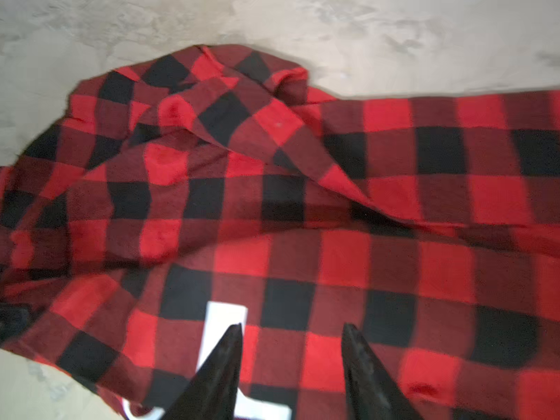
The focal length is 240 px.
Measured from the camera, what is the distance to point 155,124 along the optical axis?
23.3cm

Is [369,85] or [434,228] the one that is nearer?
[434,228]

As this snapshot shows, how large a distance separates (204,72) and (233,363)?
0.244 metres

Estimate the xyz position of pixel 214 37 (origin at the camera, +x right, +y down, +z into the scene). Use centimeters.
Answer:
(-7.7, -19.1, 28.1)

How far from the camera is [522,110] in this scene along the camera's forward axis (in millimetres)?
188

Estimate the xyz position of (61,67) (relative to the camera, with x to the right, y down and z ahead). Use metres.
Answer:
(-0.282, -0.173, 0.318)

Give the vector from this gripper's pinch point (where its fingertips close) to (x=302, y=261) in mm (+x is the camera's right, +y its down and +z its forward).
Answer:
(13, -14, 78)

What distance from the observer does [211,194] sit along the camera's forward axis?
0.740ft

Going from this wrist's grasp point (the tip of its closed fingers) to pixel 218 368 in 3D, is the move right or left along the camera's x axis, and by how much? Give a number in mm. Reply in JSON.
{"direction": "left", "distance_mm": 22}

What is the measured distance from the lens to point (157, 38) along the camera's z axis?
0.976 feet

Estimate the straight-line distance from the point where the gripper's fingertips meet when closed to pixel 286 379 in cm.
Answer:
10.1

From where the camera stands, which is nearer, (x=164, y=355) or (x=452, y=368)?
(x=452, y=368)

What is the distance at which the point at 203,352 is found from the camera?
177 millimetres

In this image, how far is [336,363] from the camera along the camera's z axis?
6.68 inches

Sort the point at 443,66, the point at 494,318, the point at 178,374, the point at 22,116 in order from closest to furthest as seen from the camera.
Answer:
1. the point at 494,318
2. the point at 178,374
3. the point at 443,66
4. the point at 22,116

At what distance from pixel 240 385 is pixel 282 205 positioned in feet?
0.436

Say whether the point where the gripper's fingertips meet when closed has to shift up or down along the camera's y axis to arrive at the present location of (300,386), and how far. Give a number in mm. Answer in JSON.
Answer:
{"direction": "down", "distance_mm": 70}

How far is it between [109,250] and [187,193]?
90 millimetres

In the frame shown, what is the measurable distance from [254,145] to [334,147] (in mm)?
71

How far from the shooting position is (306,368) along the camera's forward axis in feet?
0.562

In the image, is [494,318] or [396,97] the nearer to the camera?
[494,318]

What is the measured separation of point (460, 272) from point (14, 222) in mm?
418

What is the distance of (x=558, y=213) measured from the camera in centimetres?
16.6

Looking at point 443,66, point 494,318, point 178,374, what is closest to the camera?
point 494,318

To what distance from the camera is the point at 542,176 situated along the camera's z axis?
6.85 inches

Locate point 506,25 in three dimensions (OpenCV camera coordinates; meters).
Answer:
(0.219, -0.167, 0.214)

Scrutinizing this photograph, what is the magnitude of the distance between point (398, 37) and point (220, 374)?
11.80 inches
